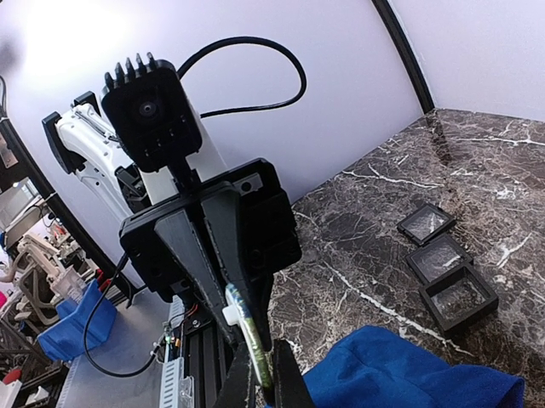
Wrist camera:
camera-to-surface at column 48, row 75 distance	52.6 centimeters.
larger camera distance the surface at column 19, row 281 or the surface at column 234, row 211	The surface at column 19, row 281.
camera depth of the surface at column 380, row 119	71.0 centimeters.
